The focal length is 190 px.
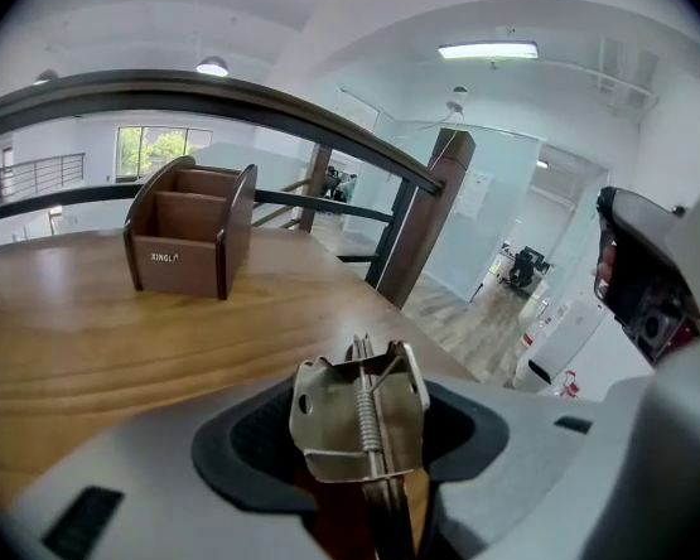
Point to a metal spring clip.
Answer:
(344, 426)

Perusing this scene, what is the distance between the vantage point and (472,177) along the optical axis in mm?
2235

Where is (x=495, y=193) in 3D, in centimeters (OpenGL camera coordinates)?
(193.2, 116.8, -204.4)

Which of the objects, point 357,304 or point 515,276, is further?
point 515,276

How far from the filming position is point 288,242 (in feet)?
1.128

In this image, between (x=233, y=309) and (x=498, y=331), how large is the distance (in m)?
2.673

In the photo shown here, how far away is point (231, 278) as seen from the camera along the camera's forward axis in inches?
7.02

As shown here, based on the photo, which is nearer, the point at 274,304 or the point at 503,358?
the point at 274,304

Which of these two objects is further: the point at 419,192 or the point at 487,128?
the point at 487,128

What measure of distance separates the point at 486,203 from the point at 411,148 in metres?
1.689

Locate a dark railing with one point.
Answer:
[268,100]

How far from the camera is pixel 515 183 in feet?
5.986

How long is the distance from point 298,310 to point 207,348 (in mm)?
92

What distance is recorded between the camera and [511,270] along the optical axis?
3803 mm

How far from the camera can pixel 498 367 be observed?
1.370 metres

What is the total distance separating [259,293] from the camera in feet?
0.636

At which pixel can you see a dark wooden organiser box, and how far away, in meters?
(191, 231), 0.160 meters

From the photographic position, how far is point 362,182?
3508 mm

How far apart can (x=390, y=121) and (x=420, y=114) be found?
62.2cm

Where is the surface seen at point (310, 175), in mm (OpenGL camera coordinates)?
(-396, 1052, -1765)
